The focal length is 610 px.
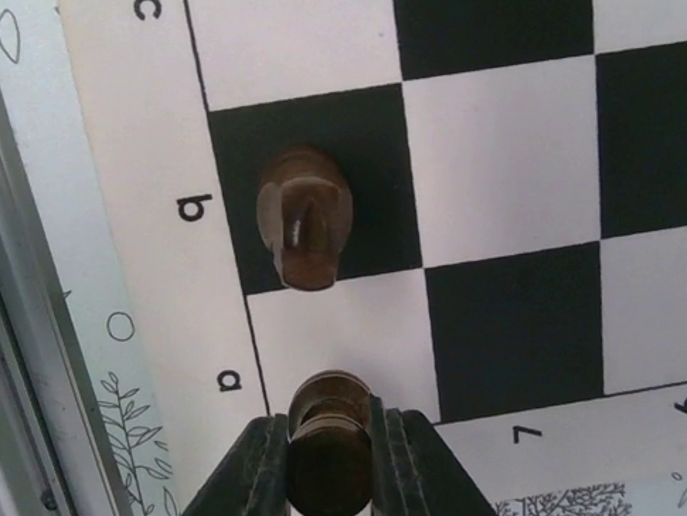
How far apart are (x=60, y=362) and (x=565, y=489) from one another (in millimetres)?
123

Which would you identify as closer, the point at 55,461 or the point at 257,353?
the point at 257,353

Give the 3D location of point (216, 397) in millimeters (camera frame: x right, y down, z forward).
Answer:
(-27, 30, 130)

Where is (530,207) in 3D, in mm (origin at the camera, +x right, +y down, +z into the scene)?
(37, -10, 123)

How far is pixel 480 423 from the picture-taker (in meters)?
0.137

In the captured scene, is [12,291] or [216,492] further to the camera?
[12,291]

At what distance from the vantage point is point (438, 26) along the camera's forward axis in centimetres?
11.0

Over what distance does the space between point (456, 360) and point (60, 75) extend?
9.7 centimetres

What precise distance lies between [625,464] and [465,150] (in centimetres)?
8.4

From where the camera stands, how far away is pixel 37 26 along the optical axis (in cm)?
10.5

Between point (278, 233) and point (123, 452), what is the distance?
0.075m

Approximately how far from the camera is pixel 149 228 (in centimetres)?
11.7

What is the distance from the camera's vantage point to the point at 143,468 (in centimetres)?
13.4

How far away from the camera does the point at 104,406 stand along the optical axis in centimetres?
12.9

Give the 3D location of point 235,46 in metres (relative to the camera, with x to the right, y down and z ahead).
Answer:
(-0.020, -0.039, 0.108)

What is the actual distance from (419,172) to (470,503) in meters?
0.069

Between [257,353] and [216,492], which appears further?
[257,353]

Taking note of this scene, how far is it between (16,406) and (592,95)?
5.73 inches

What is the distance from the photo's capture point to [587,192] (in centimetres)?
12.3

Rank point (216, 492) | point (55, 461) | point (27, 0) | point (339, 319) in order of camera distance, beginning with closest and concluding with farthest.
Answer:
point (216, 492), point (27, 0), point (339, 319), point (55, 461)

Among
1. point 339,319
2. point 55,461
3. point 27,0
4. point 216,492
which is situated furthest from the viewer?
point 55,461

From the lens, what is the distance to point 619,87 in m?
0.117

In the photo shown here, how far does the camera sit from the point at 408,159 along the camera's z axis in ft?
0.386
